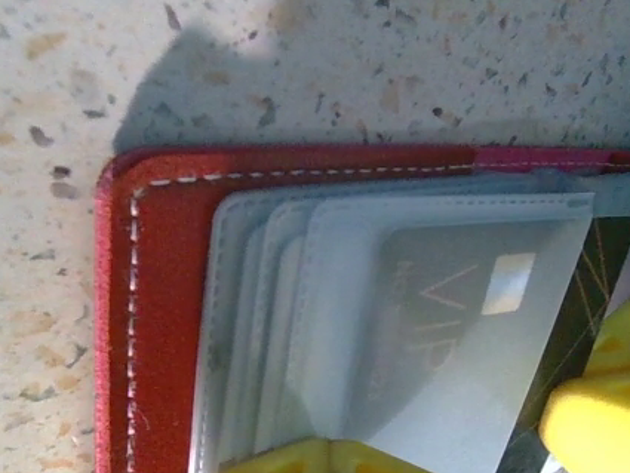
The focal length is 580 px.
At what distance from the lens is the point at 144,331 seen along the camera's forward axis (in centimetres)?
6.8

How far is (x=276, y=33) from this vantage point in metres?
0.066

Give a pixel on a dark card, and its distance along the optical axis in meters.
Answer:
(605,282), 0.122 meters

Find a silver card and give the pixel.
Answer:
(455, 337)

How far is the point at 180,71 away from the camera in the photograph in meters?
0.061

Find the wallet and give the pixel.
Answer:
[157, 289]

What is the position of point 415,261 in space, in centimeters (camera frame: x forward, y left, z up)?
(8.5, -1.5, -0.4)

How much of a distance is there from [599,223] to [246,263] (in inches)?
3.24

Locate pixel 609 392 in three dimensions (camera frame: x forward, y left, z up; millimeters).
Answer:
(108, -57, -30)

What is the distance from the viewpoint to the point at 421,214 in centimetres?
8.3

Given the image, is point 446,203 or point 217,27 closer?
point 217,27

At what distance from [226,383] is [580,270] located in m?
0.074

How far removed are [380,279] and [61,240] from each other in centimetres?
4.3

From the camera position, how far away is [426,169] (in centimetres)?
8.7

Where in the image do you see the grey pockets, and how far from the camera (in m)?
(246, 337), 0.075 m

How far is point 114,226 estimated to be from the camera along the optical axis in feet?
0.202

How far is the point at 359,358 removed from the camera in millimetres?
87

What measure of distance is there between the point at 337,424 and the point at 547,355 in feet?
0.163

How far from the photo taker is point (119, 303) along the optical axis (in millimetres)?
65

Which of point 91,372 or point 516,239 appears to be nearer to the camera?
point 91,372
